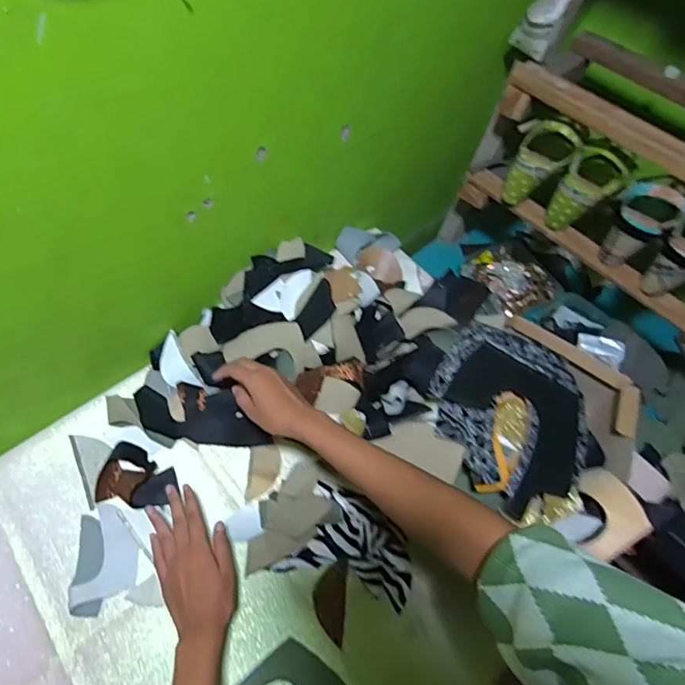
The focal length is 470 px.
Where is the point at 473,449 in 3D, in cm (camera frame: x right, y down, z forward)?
(15.5, 12.8, 61.7)

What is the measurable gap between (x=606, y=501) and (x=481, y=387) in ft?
0.618

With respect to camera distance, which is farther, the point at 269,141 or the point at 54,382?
the point at 54,382

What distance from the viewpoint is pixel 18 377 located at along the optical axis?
56.1 centimetres

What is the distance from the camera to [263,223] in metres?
0.679

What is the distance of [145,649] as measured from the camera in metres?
0.560

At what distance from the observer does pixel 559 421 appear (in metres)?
0.666

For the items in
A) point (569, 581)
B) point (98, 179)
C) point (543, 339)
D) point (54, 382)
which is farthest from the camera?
point (543, 339)

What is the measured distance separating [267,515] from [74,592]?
25.3cm

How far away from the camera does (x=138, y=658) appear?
55.5 cm

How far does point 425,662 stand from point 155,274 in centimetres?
59.4

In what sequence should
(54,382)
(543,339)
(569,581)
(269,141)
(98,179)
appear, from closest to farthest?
(569,581) < (98,179) < (269,141) < (54,382) < (543,339)

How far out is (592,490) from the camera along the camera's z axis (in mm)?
642

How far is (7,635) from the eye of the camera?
0.536 metres

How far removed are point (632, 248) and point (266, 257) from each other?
1.835 ft

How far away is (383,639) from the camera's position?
0.617m

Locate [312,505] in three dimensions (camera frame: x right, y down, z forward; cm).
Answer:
(-4.6, 21.8, 64.8)

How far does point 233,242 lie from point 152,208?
148 mm

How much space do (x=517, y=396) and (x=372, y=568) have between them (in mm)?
295

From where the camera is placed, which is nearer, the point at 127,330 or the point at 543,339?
the point at 127,330

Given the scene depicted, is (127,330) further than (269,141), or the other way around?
(127,330)

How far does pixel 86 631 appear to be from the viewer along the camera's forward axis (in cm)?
55.5

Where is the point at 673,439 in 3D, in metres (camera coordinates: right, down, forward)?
(0.582, 0.169, 0.950)
